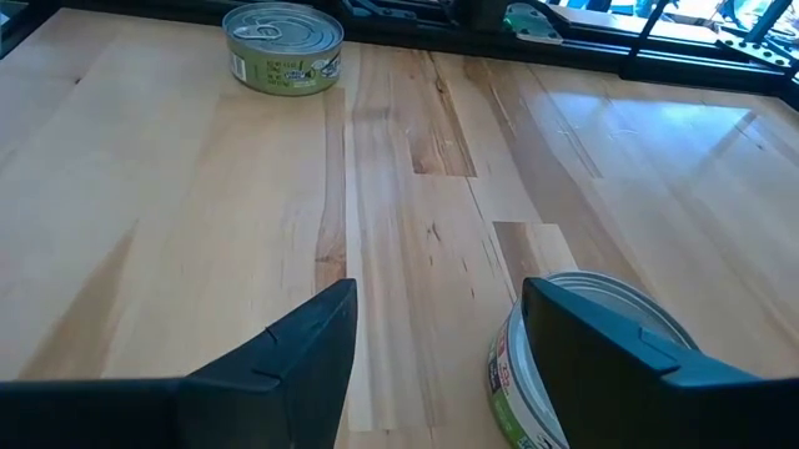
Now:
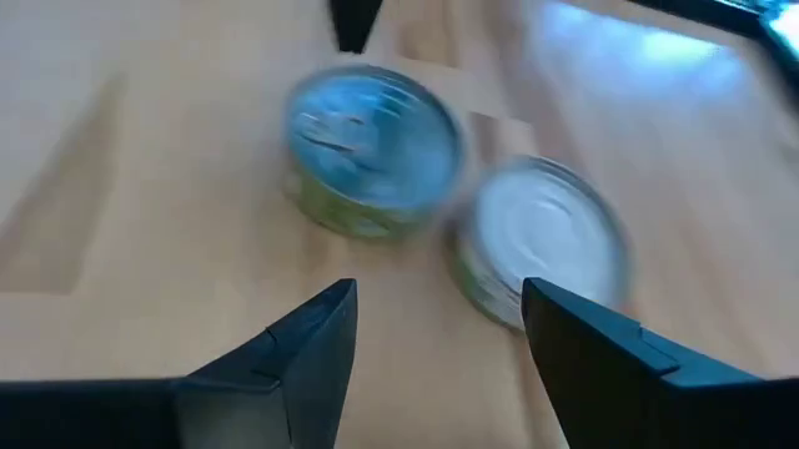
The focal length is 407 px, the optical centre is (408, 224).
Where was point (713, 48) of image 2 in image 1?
[742, 111]
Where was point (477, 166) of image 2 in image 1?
[510, 283]
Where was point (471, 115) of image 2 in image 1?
[495, 225]
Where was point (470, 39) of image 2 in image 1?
[482, 145]
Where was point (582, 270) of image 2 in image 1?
hidden
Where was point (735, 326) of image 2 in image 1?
out of view
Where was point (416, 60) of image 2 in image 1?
[429, 175]
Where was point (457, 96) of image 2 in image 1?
[477, 207]
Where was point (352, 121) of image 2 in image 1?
moved
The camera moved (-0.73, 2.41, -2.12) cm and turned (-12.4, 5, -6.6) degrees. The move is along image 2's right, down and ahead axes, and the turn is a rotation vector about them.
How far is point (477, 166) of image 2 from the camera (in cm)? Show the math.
Match in image 1: (510, 283)
Lens distortion: small
Corrected for the turn = (510, 283) rotated by (12.4, -5, 6.6) degrees = (470, 203)
Shift in y = 203 − 166 = 37 px
Pixels from centre = 203 − 224 = -21 px
Depth = (focal length × move down − pixels from centre × move ahead) / shift = (407 × 2.41 − (-21) × (-2.12)) / 37 = (980.87 − 44.52) / 37 = 936.35 / 37 = 25.3 cm
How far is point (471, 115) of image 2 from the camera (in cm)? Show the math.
Match in image 1: (495, 225)
Lens distortion: small
Corrected for the turn = (495, 225) rotated by (12.4, -5, 6.6) degrees = (464, 145)
Shift in y = 145 − 115 = 30 px
Pixels from centre = 145 − 224 = -79 px
Depth = (focal length × move down − pixels from centre × move ahead) / shift = (407 × 2.41 − (-79) × (-2.12)) / 30 = (980.87 − 167.48) / 30 = 813.39 / 30 = 27.1 cm
